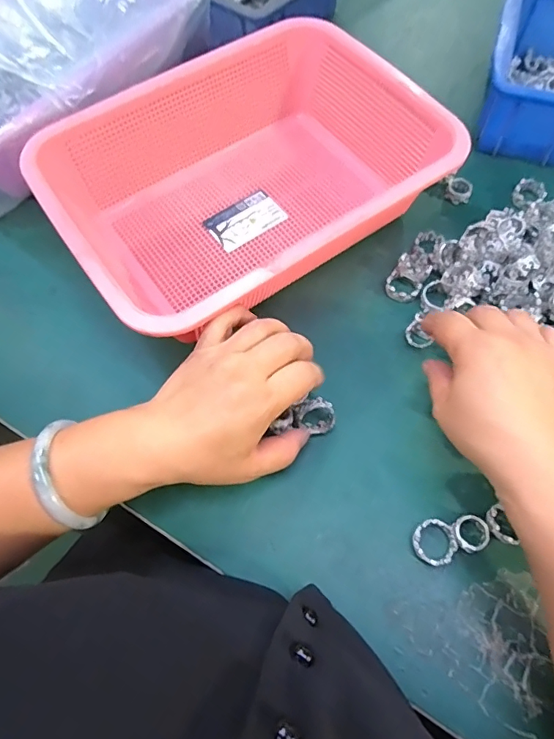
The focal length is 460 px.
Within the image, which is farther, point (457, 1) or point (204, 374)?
point (457, 1)

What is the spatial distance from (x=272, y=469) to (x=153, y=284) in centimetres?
19.9

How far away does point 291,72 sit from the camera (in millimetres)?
444

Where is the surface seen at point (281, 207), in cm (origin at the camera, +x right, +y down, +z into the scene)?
(0.4, -15.0, 42.9)

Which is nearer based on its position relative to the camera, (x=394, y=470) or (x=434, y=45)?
(x=394, y=470)

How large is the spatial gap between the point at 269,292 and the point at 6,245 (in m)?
0.24

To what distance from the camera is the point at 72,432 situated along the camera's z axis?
0.28 metres

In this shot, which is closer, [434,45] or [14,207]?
[14,207]

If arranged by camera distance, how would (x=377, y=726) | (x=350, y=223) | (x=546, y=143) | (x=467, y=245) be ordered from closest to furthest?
(x=377, y=726)
(x=350, y=223)
(x=467, y=245)
(x=546, y=143)

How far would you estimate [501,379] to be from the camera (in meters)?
0.25

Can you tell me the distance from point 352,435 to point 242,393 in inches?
4.25

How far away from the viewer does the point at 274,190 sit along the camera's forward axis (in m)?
0.44

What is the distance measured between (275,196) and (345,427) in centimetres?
23.0

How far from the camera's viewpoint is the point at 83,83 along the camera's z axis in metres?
0.39

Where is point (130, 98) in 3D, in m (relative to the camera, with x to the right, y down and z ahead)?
(-0.121, -0.222, 0.381)

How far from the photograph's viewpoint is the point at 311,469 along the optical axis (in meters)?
0.33

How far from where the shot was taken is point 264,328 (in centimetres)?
30.1

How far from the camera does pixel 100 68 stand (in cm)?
39.2

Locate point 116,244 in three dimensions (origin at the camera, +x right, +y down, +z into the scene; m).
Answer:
(-0.141, -0.110, 0.407)

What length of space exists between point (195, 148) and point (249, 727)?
1.444 feet

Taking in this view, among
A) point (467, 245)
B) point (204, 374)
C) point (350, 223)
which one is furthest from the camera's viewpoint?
point (467, 245)

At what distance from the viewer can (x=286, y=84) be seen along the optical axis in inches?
17.73

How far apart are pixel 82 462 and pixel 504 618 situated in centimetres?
27.8
